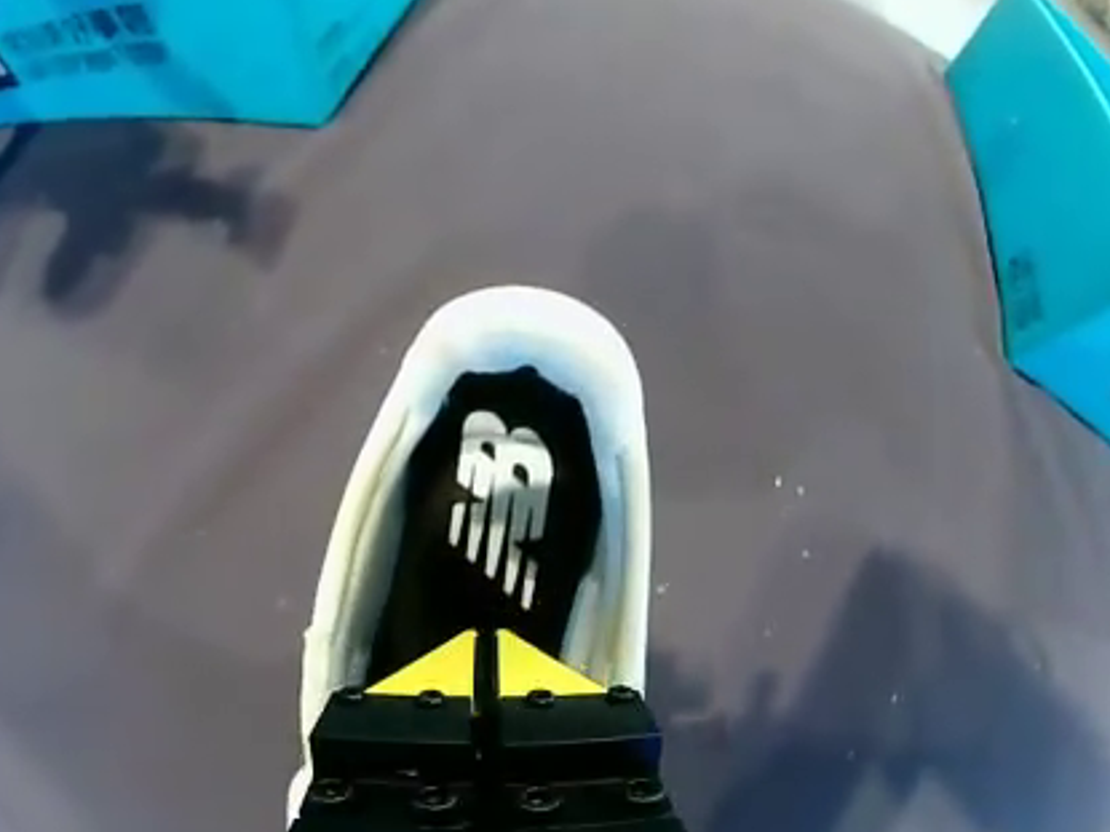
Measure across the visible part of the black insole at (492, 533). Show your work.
Actual size ≈ 4.3 cm
Endpoints: (406, 516), (592, 553)
Apparent size = √((592 − 406)² + (553 − 516)²) = 190 px
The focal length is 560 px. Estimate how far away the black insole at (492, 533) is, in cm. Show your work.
Depth = focal length × actual size / apparent size = 560 × 4.3 / 190 = 12.7 cm
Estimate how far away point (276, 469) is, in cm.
20.8
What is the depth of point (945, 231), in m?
0.24
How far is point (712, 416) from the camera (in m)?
0.21
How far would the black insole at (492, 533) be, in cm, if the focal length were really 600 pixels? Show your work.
Depth = focal length × actual size / apparent size = 600 × 4.3 / 190 = 13.6 cm
